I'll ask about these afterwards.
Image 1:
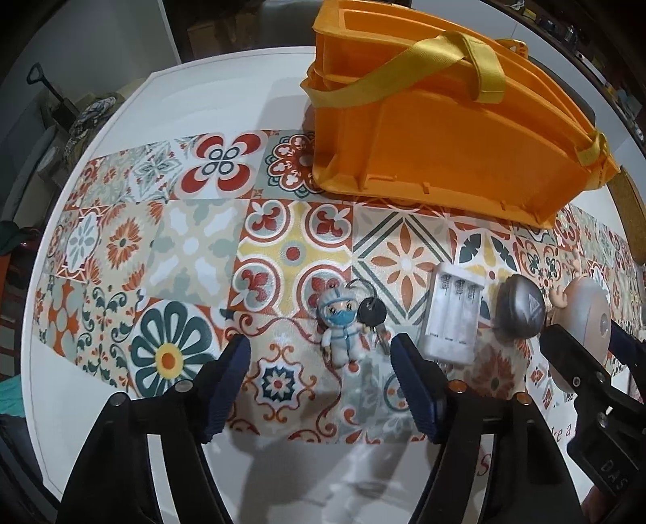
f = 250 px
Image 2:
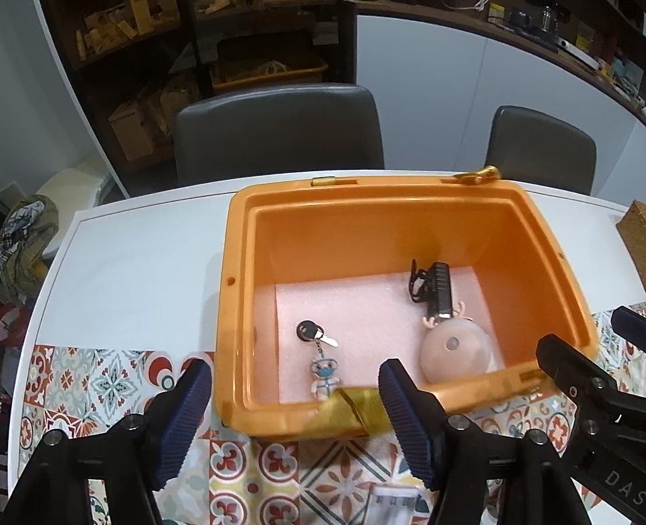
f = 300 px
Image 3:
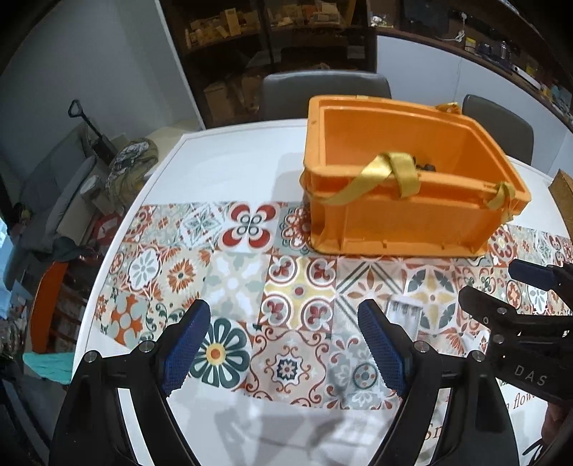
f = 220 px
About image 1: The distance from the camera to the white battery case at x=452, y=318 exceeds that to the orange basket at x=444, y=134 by 4 centimeters.
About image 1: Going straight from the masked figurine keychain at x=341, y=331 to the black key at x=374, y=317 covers 3 centimeters.
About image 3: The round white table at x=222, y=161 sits 46 centimeters from the camera.
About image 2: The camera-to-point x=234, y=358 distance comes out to 16 centimeters.
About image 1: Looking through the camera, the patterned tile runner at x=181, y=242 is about 20 centimeters away.
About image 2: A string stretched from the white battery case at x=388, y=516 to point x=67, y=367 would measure 44 centimeters.
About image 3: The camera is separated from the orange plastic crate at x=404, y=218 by 22 centimeters.
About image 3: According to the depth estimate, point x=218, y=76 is 92 centimeters from the camera.
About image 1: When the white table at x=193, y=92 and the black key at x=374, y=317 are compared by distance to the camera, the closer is the black key.
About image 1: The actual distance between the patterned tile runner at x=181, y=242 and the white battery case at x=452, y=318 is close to 24 centimeters.
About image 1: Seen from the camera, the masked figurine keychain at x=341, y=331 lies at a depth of 16 centimeters.
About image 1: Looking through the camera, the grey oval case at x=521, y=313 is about 16 centimeters away.
